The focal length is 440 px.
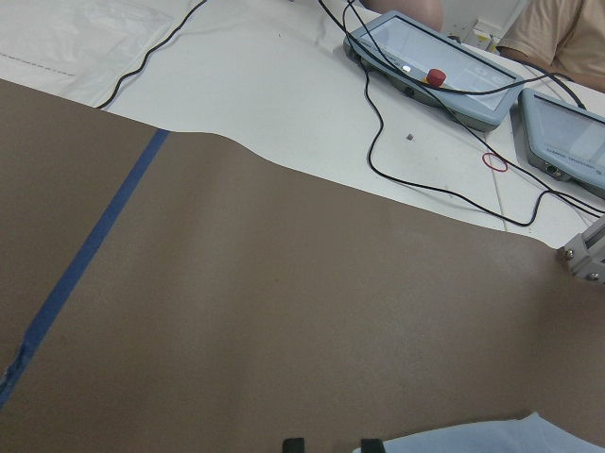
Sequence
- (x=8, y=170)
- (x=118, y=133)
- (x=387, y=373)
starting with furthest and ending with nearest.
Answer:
(x=118, y=133)
(x=8, y=170)
(x=387, y=373)

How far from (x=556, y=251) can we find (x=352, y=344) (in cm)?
23.3

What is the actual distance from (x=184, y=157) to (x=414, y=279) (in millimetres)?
205

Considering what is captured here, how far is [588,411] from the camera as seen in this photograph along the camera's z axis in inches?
11.81

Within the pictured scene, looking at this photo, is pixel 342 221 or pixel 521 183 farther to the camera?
pixel 521 183

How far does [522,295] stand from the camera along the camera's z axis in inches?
13.95

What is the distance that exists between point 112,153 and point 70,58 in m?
0.327

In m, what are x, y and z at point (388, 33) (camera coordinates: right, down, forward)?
(0.156, -0.359, 0.804)

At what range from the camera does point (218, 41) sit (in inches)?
27.32

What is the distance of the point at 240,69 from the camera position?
66.0 cm

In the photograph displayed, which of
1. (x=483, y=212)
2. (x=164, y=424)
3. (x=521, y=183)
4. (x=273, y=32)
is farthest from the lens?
(x=273, y=32)

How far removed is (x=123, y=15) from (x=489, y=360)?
68.5 cm

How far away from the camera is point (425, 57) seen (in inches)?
30.84

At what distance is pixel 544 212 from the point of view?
24.65 inches

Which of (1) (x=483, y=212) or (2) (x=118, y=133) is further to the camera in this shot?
(1) (x=483, y=212)

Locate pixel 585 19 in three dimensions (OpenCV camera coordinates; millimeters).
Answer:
(696, -518, 1074)

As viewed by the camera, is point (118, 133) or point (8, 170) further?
point (118, 133)

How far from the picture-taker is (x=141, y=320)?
258 millimetres

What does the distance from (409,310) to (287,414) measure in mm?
119

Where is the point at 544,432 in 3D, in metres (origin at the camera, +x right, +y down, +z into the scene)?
(0.154, 0.130, 0.278)

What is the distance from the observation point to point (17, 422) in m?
0.209

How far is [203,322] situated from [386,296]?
0.428ft

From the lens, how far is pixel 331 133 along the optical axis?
616 mm
